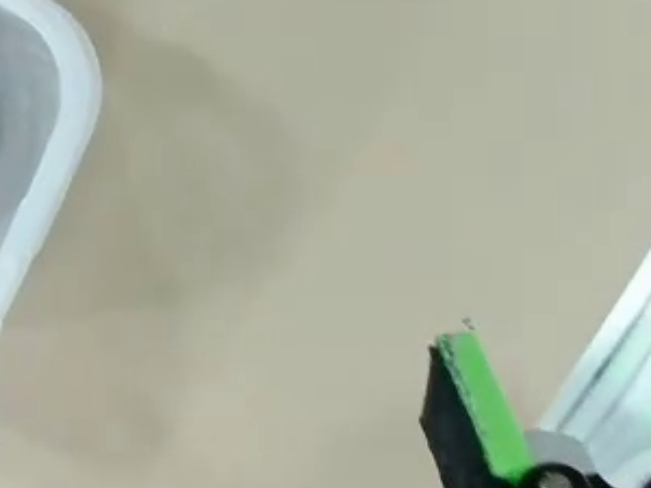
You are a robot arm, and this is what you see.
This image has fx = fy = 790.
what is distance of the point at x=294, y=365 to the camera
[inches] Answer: Approx. 15.8 inches
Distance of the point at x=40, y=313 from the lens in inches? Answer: Approx. 15.3 inches
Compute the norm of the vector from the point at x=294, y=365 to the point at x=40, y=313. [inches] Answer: Approx. 5.3 inches
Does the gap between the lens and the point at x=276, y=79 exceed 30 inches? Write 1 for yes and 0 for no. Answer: 0
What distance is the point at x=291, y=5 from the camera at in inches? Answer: Approx. 14.2 inches
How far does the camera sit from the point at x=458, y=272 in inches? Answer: Approx. 15.5 inches
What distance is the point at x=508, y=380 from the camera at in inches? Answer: Approx. 16.1 inches
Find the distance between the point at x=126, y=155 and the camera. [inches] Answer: Approx. 14.6 inches
